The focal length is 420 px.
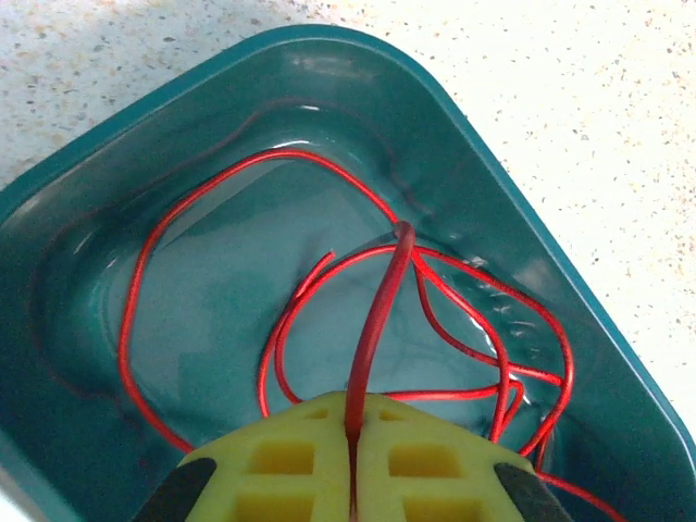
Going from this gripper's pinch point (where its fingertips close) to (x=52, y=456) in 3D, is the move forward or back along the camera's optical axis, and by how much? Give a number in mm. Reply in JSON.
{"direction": "forward", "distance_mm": 20}

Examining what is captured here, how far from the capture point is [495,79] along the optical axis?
0.23 m

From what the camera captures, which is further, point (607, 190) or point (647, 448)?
point (607, 190)

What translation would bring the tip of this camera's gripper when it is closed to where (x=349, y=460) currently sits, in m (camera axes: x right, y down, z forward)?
(-0.001, -0.003, -0.028)

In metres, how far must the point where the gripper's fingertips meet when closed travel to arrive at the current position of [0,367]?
0.10

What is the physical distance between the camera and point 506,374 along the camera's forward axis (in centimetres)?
18.8

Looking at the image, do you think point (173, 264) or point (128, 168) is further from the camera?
point (173, 264)

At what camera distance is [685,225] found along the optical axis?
250 millimetres

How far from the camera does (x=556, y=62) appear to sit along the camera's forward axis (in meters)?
0.24

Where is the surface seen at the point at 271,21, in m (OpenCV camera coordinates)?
(-0.036, -0.112, 0.197)

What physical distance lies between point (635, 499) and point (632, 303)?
0.346 feet

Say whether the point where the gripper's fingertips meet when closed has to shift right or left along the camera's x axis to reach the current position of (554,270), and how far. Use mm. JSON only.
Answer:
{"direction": "right", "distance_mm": 72}

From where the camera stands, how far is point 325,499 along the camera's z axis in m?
0.06

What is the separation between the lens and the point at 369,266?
0.20 m

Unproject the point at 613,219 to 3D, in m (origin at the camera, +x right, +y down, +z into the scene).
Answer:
(0.150, -0.023, 0.237)

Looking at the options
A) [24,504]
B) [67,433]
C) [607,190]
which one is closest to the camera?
[24,504]

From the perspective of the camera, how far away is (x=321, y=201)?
192 mm

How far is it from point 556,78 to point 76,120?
0.24 meters

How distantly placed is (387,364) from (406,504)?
13.9 cm

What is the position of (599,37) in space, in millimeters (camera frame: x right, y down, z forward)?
(148, -131, 245)

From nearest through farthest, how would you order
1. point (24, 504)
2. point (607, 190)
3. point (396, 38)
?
point (24, 504), point (396, 38), point (607, 190)

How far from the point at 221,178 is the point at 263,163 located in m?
0.02

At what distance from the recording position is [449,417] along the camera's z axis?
7.83 inches

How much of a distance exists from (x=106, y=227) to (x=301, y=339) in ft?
0.29

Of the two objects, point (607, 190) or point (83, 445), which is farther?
point (607, 190)

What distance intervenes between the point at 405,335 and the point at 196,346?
9.2 centimetres

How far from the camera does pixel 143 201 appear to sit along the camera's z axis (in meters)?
0.16
